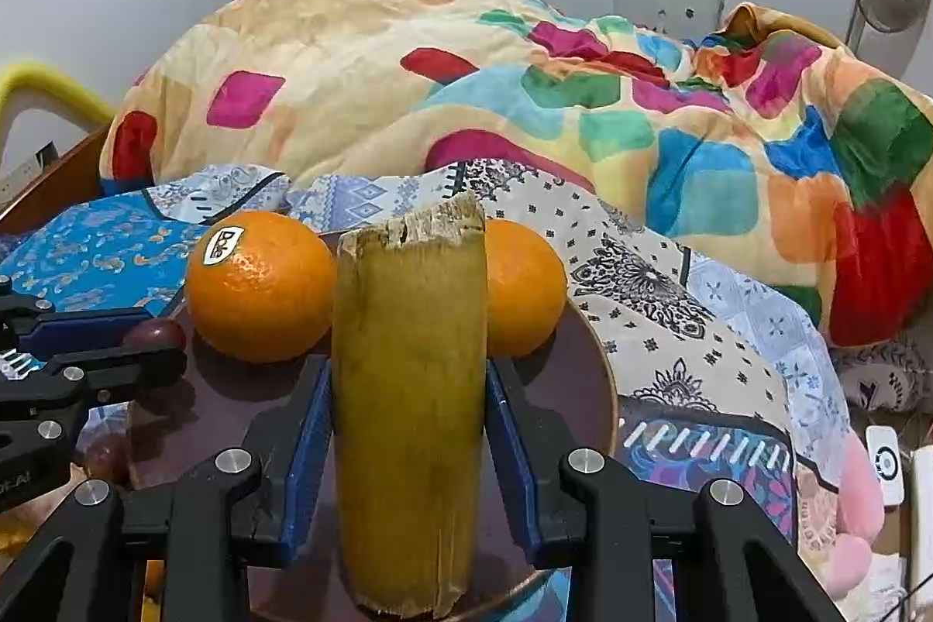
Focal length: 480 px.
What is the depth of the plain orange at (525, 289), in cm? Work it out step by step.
Real size: about 5.1 cm
Opposite edges: (524, 226), (528, 354)
Apparent size = sqrt((528 - 524)^2 + (354 - 226)^2) = 128 px
Depth = focal length * real size / apparent size = 480 * 5.1 / 128 = 19.1 cm
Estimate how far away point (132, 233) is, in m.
0.284
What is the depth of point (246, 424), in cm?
18.0
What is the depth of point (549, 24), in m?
0.763
